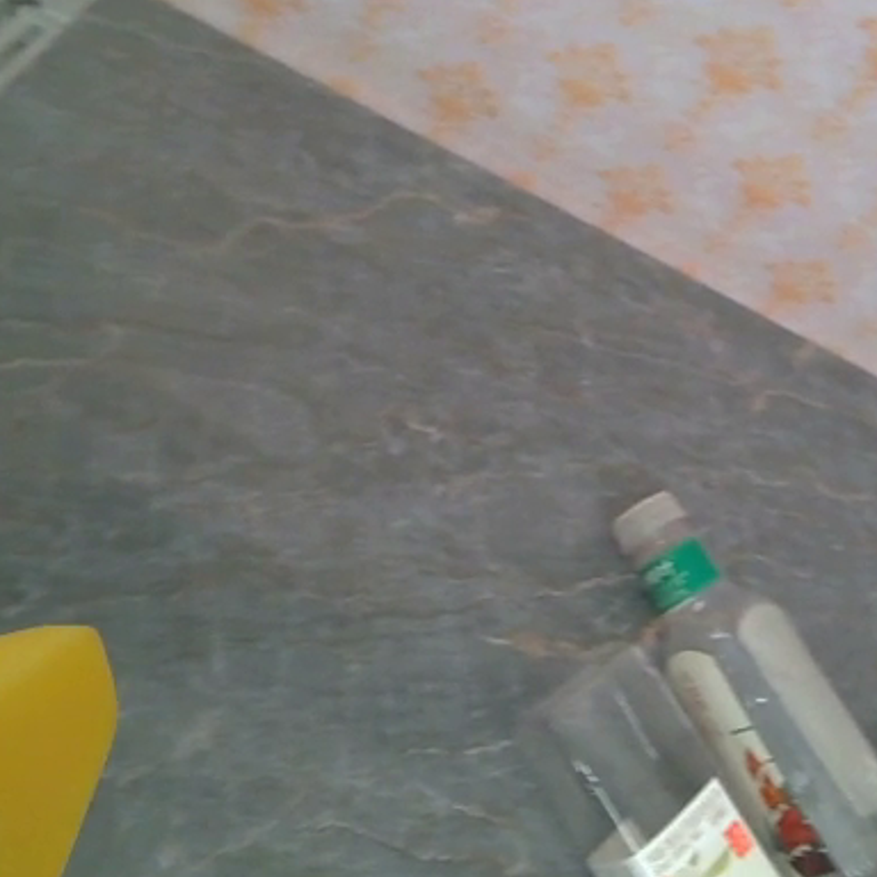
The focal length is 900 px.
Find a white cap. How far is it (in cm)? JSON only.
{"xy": [638, 524], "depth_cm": 49.2}
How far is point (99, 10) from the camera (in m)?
0.56
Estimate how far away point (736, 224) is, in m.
0.64
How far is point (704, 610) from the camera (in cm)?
46.4
